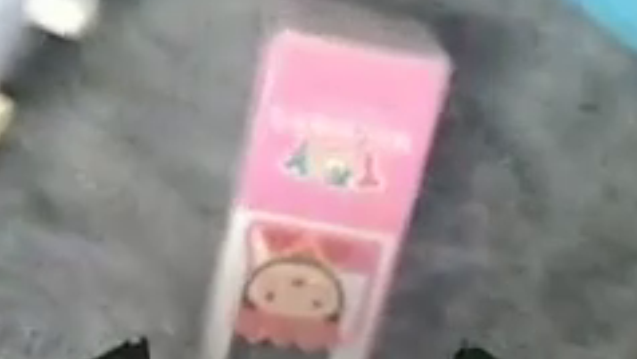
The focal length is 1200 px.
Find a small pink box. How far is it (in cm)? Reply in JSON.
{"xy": [325, 226], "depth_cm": 11.4}
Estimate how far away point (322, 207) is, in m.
0.113
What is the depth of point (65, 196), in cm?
12.8
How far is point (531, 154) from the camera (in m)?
0.127
